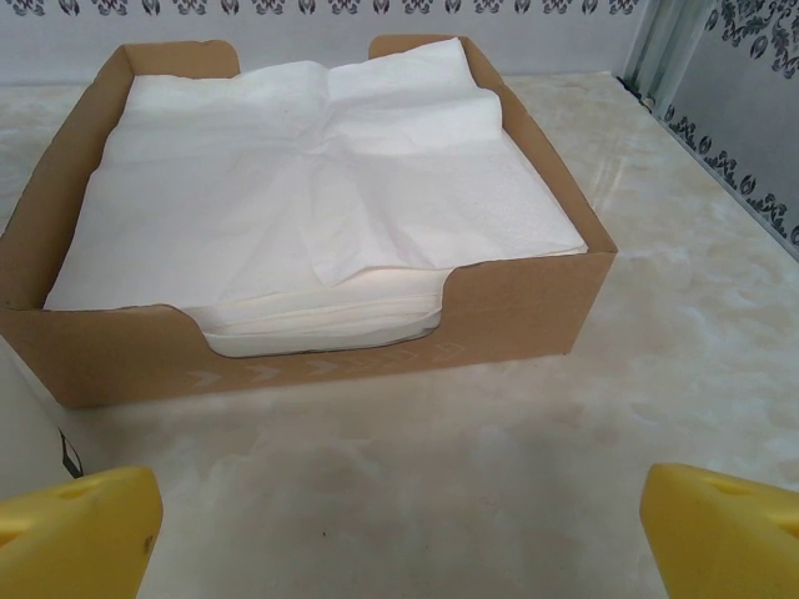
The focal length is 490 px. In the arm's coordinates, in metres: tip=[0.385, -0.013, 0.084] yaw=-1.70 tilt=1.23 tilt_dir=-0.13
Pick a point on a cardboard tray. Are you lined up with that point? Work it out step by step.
Cardboard tray: pixel (524, 311)
Spot straight below the gripper: (397, 596)
Gap right in the picture: about 0.047 m
Gap up in the picture: about 0.087 m
Picture right, in the arm's axes = (cos(yaw), sin(yaw)) = (cos(-1.70), sin(-1.70)) = (-0.129, -0.992)
Picture up, in the arm's axes = (-sin(yaw), cos(yaw)) = (0.992, -0.129)
Move = gap right * picture right + gap up * picture up = 0.047 * (-0.129, -0.992) + 0.087 * (0.992, -0.129) = (0.080, -0.058) m
New position = tip + move = (0.385, -0.013) + (0.080, -0.058) = (0.465, -0.071) m
Length of the move = sqrt(0.080^2 + (-0.058)^2) = 0.099 m
Lined up (within 0.02 m)? 0.099 >= 0.02, so no
